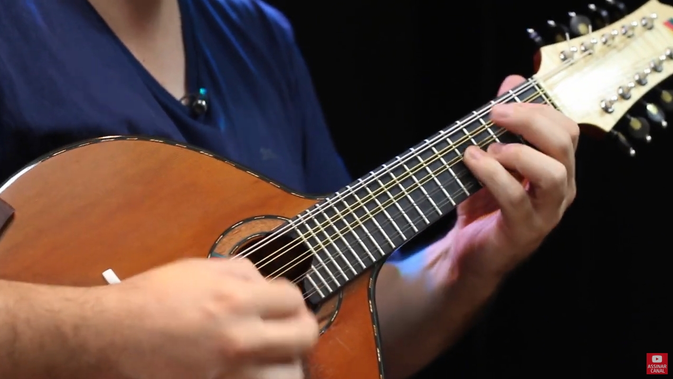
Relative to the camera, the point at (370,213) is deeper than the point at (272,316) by 125 millimeters.
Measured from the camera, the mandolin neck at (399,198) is 681 millimeters away.
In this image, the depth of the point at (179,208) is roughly 641 millimeters.
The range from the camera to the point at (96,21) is 676 millimeters.
